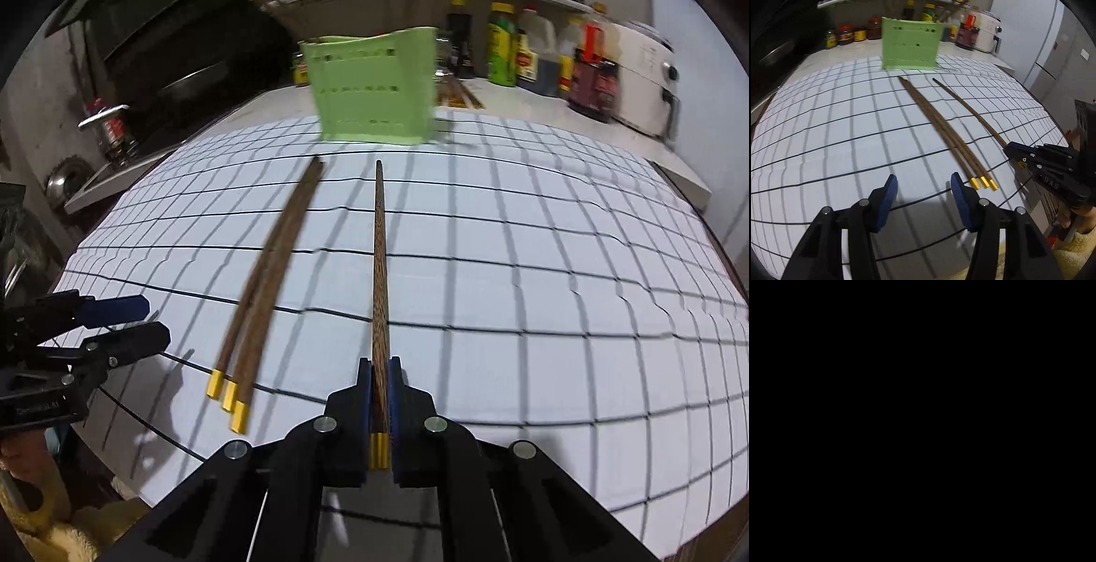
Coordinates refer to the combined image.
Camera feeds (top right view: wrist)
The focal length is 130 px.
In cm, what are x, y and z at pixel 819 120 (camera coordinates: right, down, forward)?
(-16.5, -4.0, 16.2)

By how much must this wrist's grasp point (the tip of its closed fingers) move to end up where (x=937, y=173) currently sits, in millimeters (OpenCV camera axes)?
(16, -3, 16)

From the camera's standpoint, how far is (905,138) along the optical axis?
166 mm

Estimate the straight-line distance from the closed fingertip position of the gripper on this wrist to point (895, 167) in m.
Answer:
0.035

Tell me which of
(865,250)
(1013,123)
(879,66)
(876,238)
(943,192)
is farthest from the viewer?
(879,66)

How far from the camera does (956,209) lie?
12.5cm

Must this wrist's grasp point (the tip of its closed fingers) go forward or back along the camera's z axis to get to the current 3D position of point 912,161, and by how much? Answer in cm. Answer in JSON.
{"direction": "forward", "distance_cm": 2.0}

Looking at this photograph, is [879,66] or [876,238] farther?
[879,66]

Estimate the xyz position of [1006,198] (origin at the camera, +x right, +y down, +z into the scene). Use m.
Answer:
(0.107, 0.068, 0.137)

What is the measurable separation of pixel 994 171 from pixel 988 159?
0.019 metres

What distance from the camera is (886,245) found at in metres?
0.095

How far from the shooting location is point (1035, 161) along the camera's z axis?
0.121 meters

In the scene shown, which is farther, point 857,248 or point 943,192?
point 943,192

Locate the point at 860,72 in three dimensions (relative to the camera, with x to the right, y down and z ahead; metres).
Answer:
(-0.148, -0.171, 0.255)

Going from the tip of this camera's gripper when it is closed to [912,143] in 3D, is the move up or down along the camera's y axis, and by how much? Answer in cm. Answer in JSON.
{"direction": "up", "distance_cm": 3.7}

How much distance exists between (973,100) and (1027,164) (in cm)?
16.6

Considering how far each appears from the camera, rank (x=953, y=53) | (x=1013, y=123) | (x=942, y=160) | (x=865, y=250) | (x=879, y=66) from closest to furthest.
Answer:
1. (x=865, y=250)
2. (x=942, y=160)
3. (x=1013, y=123)
4. (x=879, y=66)
5. (x=953, y=53)

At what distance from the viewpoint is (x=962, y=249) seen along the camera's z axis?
0.099m

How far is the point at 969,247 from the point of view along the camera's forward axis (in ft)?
0.332

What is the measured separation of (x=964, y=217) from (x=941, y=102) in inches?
7.46

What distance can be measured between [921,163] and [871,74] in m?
0.231

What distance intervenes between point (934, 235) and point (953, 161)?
0.089 meters

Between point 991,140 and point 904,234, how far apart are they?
0.178 meters

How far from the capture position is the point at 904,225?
0.109 m

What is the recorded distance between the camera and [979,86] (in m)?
0.293

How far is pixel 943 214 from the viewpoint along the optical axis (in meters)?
0.121

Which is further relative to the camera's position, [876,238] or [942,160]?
[942,160]
